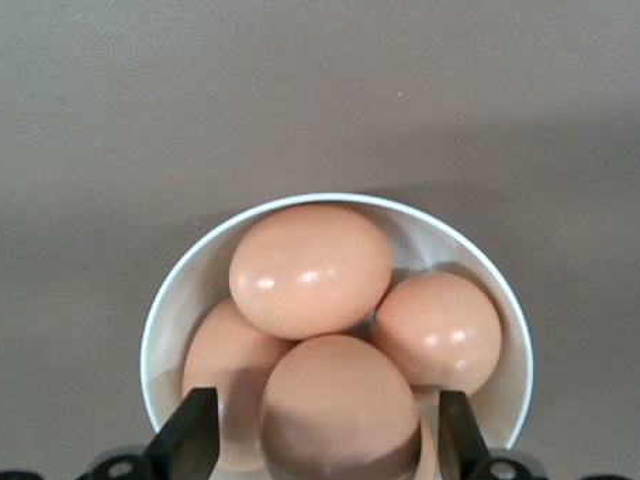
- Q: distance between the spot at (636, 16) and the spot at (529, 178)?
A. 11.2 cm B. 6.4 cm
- B
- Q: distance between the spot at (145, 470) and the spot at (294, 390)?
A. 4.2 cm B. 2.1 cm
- A
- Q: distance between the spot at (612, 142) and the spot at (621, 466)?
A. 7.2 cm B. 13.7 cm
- B
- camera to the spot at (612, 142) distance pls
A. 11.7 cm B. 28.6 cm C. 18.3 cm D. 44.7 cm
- C
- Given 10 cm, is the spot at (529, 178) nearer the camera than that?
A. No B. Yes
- A
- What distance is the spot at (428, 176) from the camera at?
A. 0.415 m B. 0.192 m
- B
